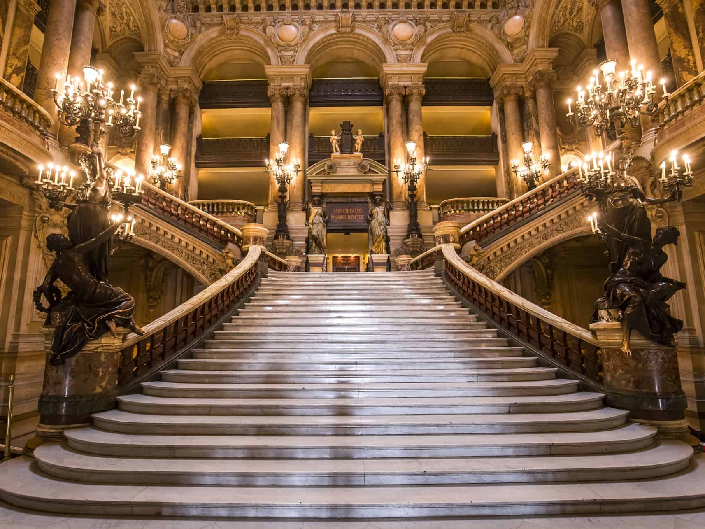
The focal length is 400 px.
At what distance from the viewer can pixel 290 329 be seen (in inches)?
274

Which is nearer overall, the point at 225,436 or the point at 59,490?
the point at 59,490

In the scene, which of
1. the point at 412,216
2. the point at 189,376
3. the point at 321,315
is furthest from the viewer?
the point at 412,216

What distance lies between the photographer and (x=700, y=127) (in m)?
7.00

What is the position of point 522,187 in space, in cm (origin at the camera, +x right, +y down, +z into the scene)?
(692, -312, 1636)

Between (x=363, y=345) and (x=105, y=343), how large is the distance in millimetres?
3539

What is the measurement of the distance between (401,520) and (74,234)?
4.63 metres

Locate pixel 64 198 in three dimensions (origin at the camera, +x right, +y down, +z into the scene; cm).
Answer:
(-472, -108, 648)

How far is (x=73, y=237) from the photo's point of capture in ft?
15.4

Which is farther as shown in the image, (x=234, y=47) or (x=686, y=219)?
(x=234, y=47)

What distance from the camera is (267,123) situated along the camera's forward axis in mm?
21473

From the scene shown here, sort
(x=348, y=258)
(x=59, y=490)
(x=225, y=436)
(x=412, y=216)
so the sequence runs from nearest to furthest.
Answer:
(x=59, y=490) < (x=225, y=436) < (x=412, y=216) < (x=348, y=258)

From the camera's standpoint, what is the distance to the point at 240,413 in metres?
4.53

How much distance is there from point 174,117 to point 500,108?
14765 mm

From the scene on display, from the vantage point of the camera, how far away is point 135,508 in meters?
3.14

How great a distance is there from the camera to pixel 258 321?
732 centimetres

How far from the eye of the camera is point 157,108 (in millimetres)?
17093

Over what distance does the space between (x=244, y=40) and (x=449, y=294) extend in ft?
52.0

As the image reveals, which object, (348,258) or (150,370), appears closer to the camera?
(150,370)

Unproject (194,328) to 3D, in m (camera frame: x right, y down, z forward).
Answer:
(-2.58, 1.05, 6.47)

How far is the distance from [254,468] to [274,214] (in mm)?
13284

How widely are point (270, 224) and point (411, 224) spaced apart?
5.91 meters

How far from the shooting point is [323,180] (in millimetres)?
14675
